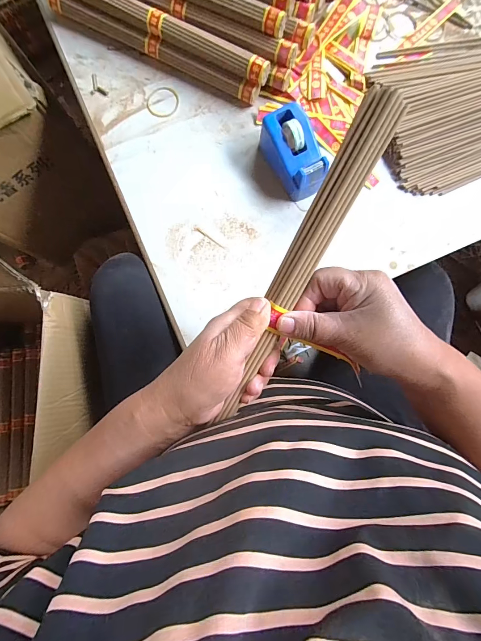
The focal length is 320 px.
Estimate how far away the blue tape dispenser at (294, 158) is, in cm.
40.9
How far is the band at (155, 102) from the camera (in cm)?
44.7
